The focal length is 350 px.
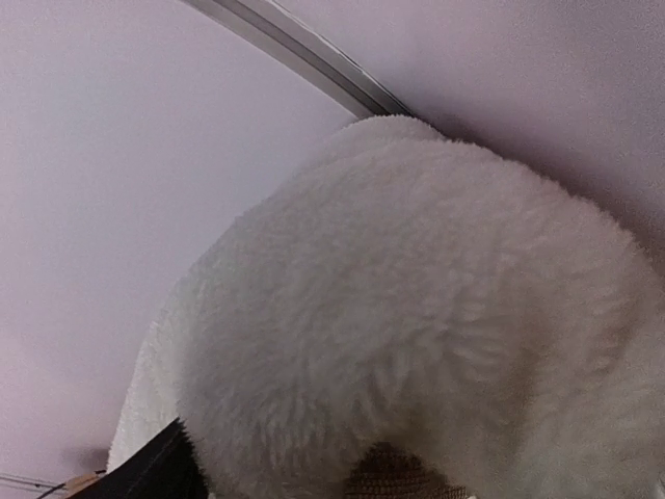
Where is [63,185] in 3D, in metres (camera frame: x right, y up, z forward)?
(-0.224, 0.052, 0.232)

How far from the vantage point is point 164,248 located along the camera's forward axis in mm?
309

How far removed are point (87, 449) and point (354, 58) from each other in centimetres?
81.7

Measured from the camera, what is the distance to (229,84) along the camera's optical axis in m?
0.24

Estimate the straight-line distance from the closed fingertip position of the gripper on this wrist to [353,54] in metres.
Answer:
0.22

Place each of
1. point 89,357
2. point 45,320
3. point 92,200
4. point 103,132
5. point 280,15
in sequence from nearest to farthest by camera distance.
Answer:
point 280,15 → point 103,132 → point 92,200 → point 45,320 → point 89,357

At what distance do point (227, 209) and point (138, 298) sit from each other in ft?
0.48

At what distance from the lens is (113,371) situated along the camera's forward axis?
0.40 metres

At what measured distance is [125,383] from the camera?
1.381ft

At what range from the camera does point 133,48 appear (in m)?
0.19

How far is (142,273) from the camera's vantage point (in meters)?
0.32

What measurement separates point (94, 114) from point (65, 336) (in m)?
0.28

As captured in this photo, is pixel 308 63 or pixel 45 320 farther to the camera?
pixel 45 320

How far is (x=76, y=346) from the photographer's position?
1.138 ft

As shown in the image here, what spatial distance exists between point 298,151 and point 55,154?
8.12 inches

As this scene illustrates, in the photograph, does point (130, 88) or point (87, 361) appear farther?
point (87, 361)

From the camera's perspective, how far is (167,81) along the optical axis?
218mm

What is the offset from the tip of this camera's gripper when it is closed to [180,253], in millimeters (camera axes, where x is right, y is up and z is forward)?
(-149, 47, 225)

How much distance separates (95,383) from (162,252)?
0.899ft

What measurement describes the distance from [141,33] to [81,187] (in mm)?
135

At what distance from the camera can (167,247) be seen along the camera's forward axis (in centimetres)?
31.1

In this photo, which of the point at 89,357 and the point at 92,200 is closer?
the point at 92,200

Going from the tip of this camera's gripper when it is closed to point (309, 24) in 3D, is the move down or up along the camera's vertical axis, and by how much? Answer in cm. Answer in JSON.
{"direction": "up", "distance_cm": 19.8}

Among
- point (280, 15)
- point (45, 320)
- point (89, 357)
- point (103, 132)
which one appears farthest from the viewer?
point (89, 357)

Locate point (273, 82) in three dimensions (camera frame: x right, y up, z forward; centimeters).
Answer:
(-4.6, 12.5, 24.7)

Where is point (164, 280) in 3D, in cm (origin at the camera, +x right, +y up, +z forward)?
(-17.3, -3.3, 33.3)
